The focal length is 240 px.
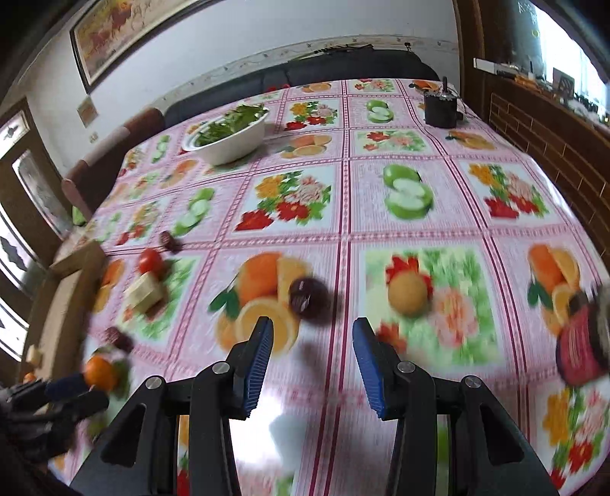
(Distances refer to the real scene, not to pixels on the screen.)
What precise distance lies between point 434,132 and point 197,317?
0.381 m

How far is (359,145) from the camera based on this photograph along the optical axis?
0.282m

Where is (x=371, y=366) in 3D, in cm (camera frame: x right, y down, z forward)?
(2.3, 4.0, 8.2)

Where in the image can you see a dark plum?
(307, 298)

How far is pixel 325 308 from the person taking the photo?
0.506ft

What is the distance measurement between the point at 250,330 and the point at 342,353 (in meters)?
0.065

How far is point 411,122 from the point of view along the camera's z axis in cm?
31.8

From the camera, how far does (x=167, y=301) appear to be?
0.611 feet

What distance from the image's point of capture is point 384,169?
23.5cm

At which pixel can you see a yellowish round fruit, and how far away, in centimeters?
(408, 296), 12.8 centimeters

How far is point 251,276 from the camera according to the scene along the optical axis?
18.4cm

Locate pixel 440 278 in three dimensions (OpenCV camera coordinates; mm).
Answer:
(90, 11, 147)

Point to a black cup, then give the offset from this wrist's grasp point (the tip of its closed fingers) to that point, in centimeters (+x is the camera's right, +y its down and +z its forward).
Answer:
(440, 109), offset (20.1, -27.6, 13.8)

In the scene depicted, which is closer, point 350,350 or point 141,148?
point 350,350

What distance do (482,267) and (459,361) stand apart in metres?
0.074

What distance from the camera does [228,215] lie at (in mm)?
242

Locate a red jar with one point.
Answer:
[583,343]

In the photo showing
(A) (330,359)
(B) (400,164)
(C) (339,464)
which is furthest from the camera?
(B) (400,164)

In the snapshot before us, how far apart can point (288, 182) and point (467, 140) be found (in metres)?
0.261

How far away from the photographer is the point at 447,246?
0.160 meters

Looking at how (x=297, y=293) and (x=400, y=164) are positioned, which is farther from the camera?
(x=400, y=164)
